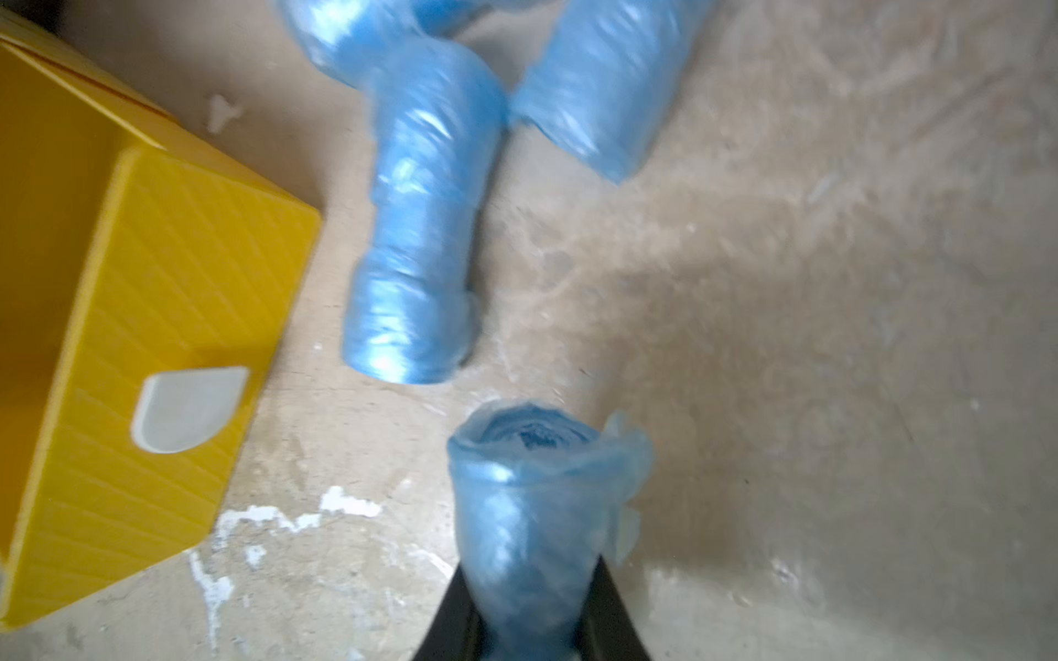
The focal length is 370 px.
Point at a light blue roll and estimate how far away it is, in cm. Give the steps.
Pixel: (597, 92)
Edges: (556, 28), (674, 96)
Size in the image = sqrt((674 - 556)^2 + (96 - 28)^2) = 136 px
Physical size ≈ 3.8 cm
Distance = focal length * physical size / size in the image = 370 * 3.8 / 136 = 10.3 cm
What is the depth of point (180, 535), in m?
0.188
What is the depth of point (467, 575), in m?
0.071
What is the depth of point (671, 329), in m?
0.120
